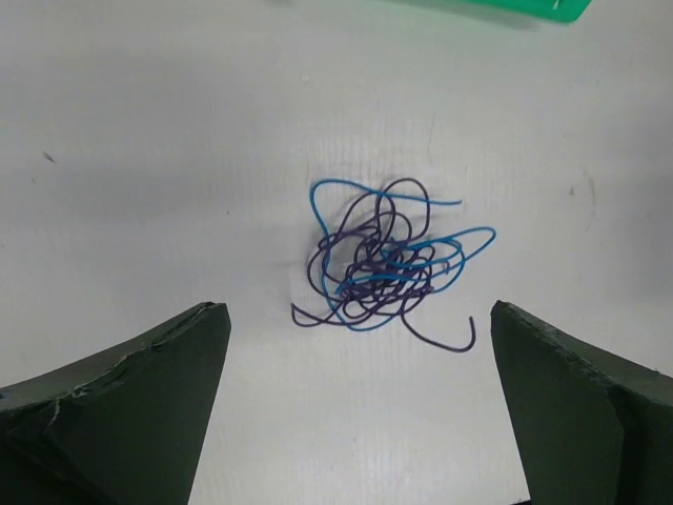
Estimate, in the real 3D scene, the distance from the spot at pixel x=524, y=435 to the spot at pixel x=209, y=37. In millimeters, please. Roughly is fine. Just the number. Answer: 236
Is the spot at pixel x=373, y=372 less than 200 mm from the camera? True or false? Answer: false
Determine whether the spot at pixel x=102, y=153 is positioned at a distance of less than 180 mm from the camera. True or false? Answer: false
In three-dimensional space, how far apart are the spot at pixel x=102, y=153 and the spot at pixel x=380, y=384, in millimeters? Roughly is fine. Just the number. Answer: 214
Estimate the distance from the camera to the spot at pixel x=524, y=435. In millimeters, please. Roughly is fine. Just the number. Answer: 118
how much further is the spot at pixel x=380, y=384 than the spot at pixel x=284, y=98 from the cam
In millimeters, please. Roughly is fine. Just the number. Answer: 45
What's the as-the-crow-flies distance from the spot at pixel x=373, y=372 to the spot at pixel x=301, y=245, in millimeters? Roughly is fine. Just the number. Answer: 98
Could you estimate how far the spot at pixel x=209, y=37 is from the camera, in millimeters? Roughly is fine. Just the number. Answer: 244
